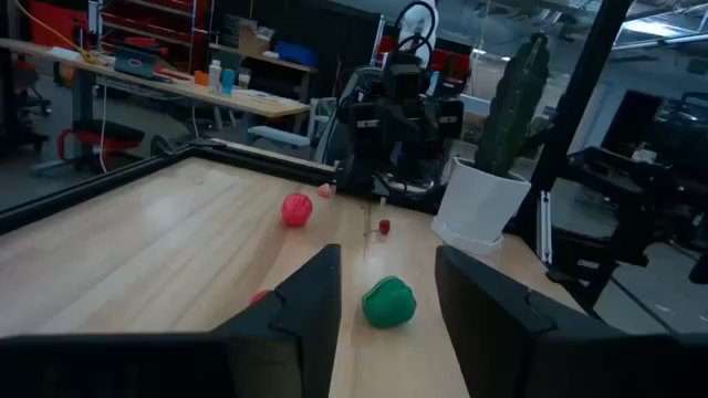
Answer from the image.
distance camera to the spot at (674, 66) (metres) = 4.69
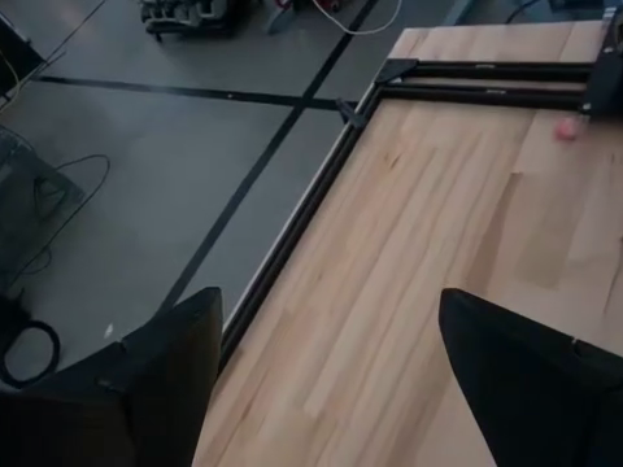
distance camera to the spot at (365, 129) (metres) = 0.75
